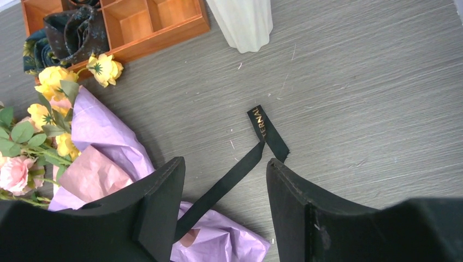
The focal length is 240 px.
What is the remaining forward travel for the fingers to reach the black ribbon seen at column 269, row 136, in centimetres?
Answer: 16.6 cm
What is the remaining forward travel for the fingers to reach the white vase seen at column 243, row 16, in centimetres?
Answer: 21.6 cm
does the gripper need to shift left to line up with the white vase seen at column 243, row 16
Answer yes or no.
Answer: no
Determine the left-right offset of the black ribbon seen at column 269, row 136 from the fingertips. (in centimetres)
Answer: 7.1 cm to the right
